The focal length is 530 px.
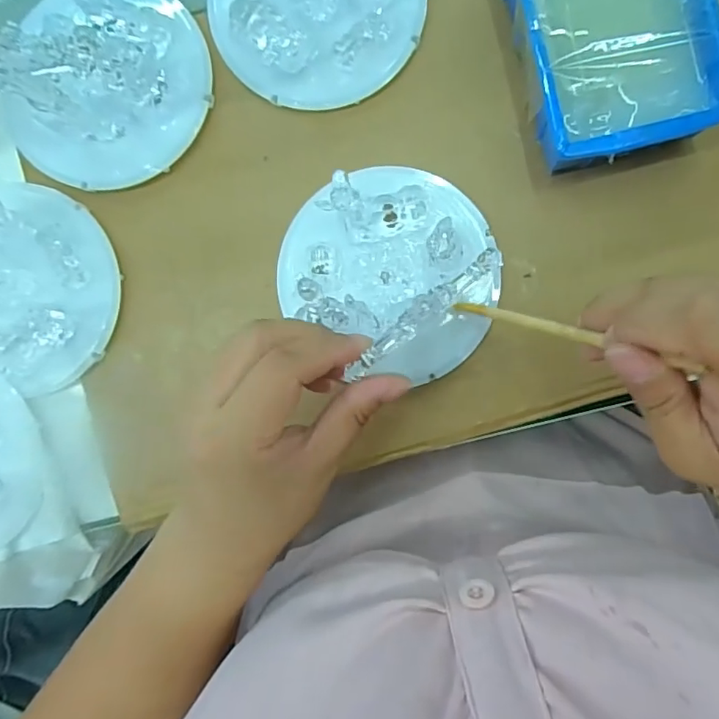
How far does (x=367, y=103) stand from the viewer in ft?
1.05

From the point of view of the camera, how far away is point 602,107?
0.27 metres

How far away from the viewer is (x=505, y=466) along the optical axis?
1.233 feet

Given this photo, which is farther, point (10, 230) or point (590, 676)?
point (10, 230)

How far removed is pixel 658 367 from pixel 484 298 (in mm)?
142

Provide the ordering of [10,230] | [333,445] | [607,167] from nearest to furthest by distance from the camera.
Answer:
[333,445]
[607,167]
[10,230]

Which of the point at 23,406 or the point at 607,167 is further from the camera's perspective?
the point at 23,406

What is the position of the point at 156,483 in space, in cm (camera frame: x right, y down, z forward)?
(-12.6, 7.8, 35.8)

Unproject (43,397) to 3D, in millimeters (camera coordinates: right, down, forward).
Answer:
(-192, 22, 352)

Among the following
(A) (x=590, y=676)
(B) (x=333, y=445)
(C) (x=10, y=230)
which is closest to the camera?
(A) (x=590, y=676)

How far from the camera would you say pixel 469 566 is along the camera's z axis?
245 mm

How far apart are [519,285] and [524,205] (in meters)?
0.05

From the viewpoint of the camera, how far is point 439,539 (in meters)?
0.33

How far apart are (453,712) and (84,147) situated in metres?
0.35

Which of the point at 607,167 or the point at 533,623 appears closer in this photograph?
the point at 533,623

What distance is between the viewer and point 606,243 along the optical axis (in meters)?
0.30

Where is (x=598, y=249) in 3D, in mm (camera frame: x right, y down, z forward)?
(145, -67, 305)

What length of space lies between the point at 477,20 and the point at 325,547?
1.142 ft

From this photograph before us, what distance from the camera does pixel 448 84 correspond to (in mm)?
313

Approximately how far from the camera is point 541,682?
19.1cm

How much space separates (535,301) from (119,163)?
0.878ft

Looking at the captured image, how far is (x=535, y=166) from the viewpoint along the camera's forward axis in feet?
1.01

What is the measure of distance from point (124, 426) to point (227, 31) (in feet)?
0.82
